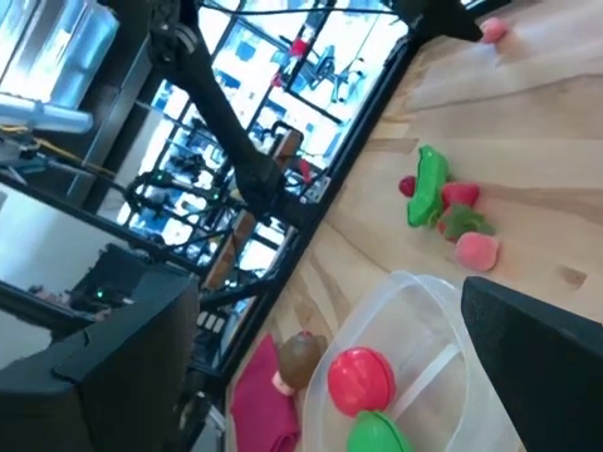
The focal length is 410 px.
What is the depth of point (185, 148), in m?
4.160
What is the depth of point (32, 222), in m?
4.062
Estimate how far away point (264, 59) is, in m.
4.005
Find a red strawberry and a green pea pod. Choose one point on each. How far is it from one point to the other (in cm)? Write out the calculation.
Red strawberry: at (460, 192), depth ≈ 36.1 cm
Green pea pod: at (423, 211), depth ≈ 39.6 cm
Gap in the image plane ≈ 2.7 cm
Depth gap = 39.6 − 36.1 = 3.5 cm
Straight-line distance = √(gap in the image plane² + depth gap²) = √(2.7² + 3.5²) = 4.4 cm
